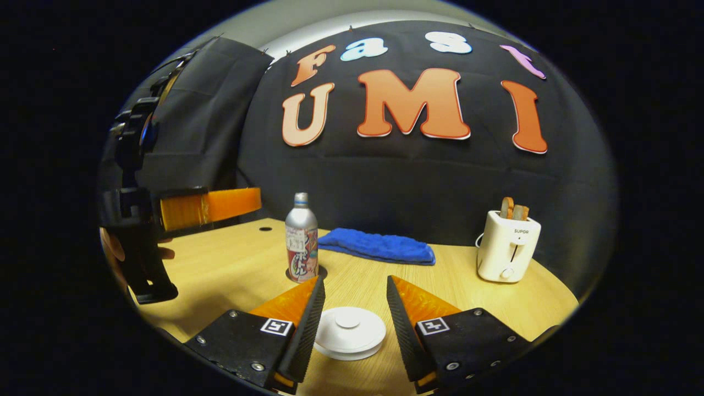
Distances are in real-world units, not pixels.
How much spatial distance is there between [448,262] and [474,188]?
0.830 feet

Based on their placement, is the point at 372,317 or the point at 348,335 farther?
the point at 372,317

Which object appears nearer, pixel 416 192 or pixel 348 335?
pixel 348 335

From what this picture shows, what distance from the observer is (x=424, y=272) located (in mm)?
363

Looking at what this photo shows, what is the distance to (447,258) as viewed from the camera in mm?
425

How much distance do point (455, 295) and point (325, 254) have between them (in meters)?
0.346

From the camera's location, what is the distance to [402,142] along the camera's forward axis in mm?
511

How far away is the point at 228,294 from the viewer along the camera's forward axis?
0.219 metres

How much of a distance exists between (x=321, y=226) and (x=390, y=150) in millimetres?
437

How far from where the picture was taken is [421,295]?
0.347 ft

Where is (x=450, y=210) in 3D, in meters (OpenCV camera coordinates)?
(0.300, 0.030, 0.488)

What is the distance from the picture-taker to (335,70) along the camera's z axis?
1.858 feet

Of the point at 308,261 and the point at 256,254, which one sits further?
the point at 256,254

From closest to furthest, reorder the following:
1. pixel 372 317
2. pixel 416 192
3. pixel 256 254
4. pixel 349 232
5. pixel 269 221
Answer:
pixel 372 317, pixel 256 254, pixel 416 192, pixel 349 232, pixel 269 221

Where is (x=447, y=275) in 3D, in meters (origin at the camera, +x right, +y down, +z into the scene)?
(0.221, 0.194, 0.337)

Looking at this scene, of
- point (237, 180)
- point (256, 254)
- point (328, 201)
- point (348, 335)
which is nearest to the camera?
point (348, 335)

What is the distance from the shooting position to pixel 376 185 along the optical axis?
23.01 inches

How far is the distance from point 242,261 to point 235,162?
0.740 metres

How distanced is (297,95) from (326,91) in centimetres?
18.0

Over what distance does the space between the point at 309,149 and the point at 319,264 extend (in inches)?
20.24

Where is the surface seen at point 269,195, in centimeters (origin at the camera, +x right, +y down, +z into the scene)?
(-43.6, -4.1, 83.2)

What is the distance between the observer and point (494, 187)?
1.307 ft

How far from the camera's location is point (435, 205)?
50.6cm
